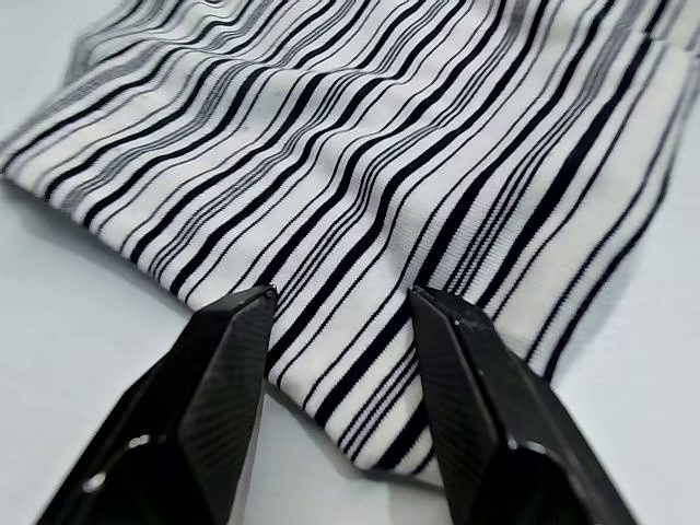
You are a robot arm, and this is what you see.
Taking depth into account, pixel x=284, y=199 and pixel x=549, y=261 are 4 inches apart.
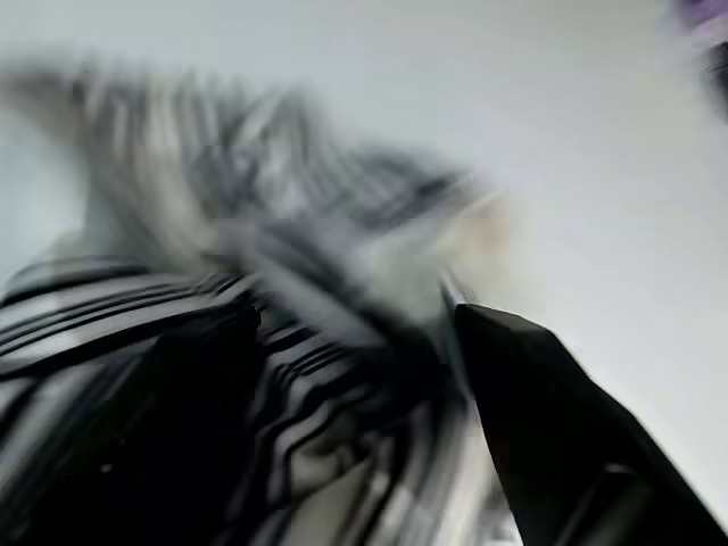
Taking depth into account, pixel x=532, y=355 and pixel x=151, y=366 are 3 inches apart.
